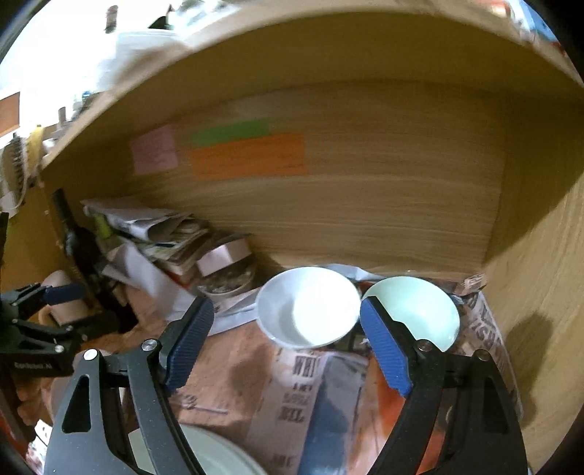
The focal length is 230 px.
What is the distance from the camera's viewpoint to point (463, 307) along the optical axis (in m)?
0.29

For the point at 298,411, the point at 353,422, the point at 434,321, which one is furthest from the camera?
the point at 434,321

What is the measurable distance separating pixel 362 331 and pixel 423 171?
0.804ft

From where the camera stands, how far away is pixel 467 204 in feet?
0.83

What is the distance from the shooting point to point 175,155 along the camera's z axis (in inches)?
14.55

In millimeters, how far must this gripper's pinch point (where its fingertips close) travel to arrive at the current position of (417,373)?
87

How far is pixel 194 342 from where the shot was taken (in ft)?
0.27

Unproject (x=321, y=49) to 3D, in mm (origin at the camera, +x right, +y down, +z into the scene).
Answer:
(26, -135, 114)

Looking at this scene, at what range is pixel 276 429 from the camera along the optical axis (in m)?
0.19

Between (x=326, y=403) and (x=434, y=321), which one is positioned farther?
(x=434, y=321)

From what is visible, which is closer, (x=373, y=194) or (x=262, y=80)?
(x=262, y=80)

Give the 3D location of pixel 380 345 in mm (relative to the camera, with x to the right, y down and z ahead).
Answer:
(40, 43, 81)

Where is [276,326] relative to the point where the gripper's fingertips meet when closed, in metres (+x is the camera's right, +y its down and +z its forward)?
(-0.013, 0.086, 0.181)

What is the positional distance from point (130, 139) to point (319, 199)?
1.417 feet

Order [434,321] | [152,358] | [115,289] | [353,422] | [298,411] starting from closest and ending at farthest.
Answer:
[152,358] < [353,422] < [298,411] < [434,321] < [115,289]

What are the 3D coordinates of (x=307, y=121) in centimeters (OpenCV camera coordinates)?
(3.0, -16.5, 27.9)

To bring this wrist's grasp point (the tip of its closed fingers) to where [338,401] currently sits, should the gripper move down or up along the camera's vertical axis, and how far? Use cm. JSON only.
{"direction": "down", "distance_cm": 15.2}

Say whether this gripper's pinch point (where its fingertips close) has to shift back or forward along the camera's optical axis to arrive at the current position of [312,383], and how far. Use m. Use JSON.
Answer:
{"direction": "forward", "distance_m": 0.111}

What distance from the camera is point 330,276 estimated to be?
13.51 inches

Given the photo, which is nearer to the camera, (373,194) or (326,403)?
(326,403)

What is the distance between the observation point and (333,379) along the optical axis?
239 millimetres

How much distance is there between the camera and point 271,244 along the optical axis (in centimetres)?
40.5

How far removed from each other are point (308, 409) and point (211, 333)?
7.45 inches

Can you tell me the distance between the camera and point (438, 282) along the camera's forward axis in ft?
1.06

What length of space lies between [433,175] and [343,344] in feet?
0.88

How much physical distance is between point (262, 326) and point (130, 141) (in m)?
0.47

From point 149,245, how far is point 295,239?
0.862 feet
